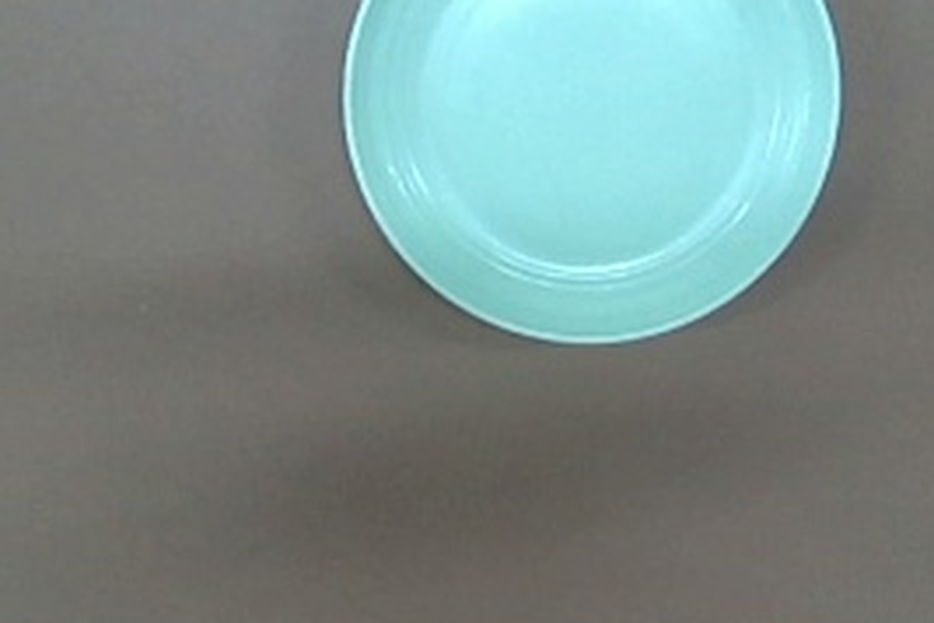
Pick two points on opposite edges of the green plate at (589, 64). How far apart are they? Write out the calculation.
True size ≈ 19.7 cm
Opposite edges: (344, 94), (837, 94)
Size in the image = 837 − 344 = 493 px
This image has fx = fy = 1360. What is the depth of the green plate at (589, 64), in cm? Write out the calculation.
Depth = focal length × true size / size in the image = 1360 × 19.7 / 493 = 54.3 cm
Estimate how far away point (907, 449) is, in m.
0.601
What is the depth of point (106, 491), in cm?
59.4
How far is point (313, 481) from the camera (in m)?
0.596
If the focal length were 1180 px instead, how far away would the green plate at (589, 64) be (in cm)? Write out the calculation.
Depth = focal length × true size / size in the image = 1180 × 19.7 / 493 = 47.2 cm
